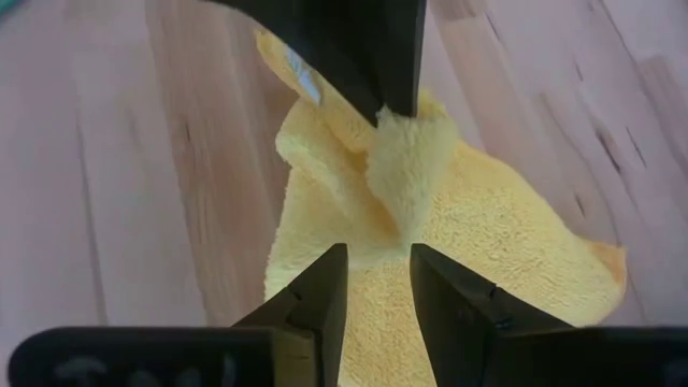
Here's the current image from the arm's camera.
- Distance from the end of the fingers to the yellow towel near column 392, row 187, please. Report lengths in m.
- About 0.021m.
